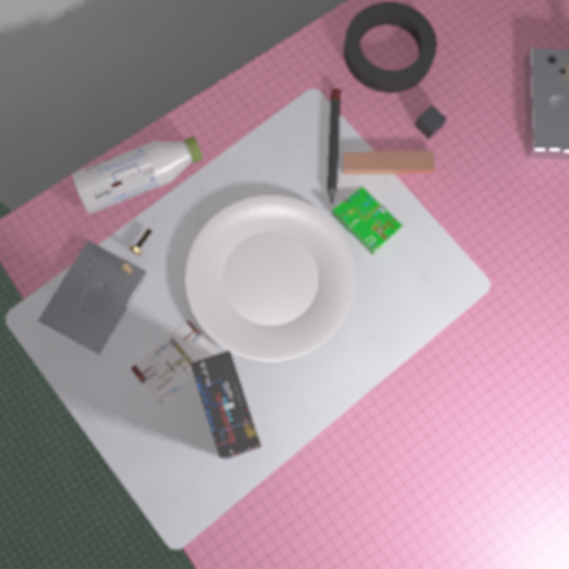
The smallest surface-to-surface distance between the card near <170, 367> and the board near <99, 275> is 0.038 m.
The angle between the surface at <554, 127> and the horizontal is 0°.
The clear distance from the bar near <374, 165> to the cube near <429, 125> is 0.021 m.
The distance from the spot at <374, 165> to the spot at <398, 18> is 0.197 m.
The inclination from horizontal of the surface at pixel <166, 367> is 0°.
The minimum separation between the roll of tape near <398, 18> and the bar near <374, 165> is 0.083 m.
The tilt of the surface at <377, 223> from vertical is 69°.
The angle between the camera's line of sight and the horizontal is 77°.
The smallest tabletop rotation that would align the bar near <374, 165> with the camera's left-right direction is 1°.
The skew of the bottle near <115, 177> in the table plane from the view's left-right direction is 24°.
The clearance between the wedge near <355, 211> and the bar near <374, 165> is 0.015 m.
